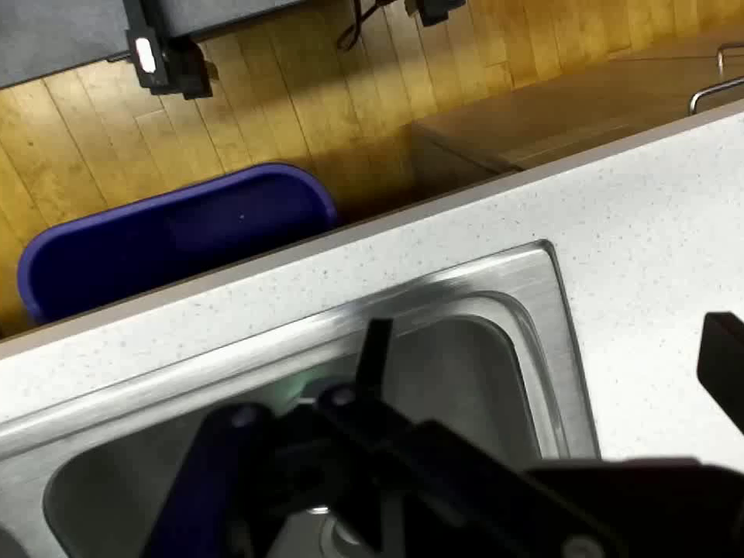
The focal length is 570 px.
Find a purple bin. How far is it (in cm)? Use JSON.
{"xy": [180, 233], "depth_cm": 102.5}
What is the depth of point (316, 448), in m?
0.106
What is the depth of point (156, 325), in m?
0.368
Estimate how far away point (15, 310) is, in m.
1.143
